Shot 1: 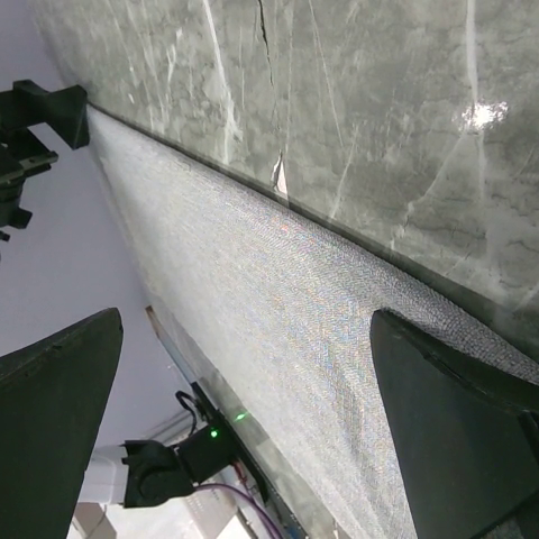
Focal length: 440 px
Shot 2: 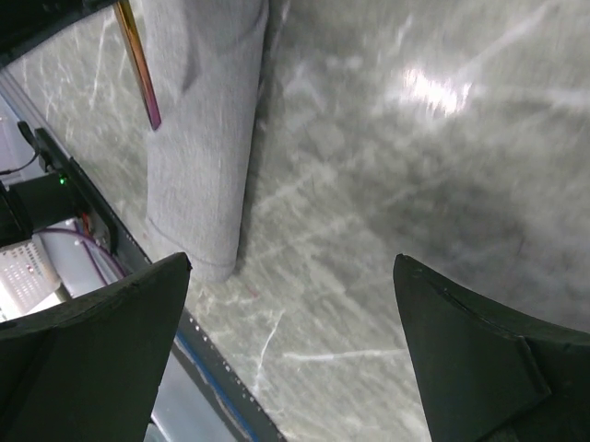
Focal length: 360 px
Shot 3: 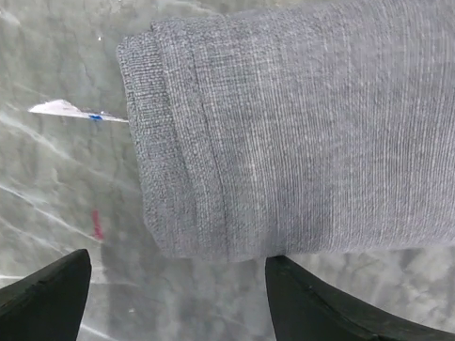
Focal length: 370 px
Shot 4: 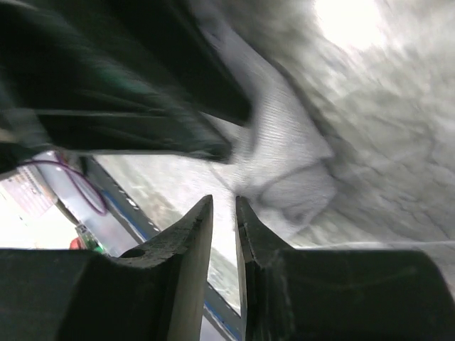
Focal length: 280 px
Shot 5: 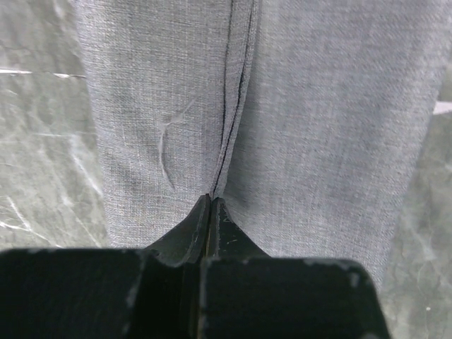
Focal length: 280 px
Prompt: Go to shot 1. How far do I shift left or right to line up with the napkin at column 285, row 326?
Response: 0.019 metres right

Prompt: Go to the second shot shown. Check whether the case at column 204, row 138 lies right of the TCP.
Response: No

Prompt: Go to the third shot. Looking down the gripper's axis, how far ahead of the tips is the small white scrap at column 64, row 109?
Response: 0.039 metres

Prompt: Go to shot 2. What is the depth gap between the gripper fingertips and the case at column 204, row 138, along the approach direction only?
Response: 0.079 metres

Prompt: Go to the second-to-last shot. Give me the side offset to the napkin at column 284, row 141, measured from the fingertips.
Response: 0.030 metres right

